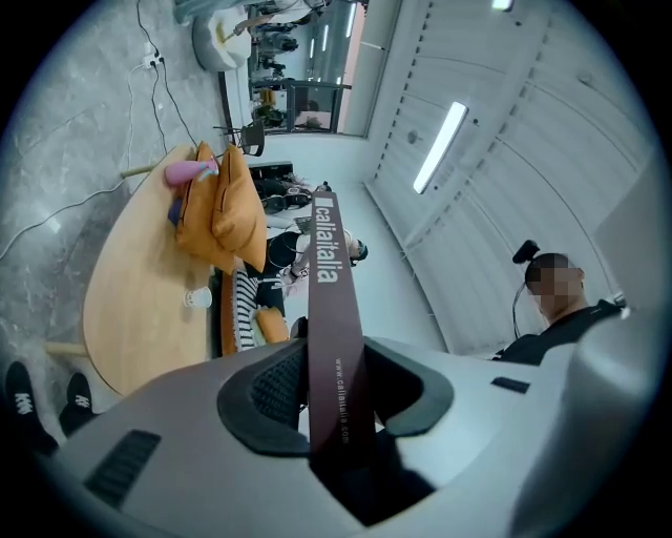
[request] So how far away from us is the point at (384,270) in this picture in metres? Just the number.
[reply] 2.43
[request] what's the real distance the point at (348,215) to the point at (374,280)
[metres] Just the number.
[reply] 1.35
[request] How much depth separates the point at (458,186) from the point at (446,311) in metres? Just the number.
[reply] 0.52
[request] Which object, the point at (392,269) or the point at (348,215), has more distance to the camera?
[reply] point at (348,215)
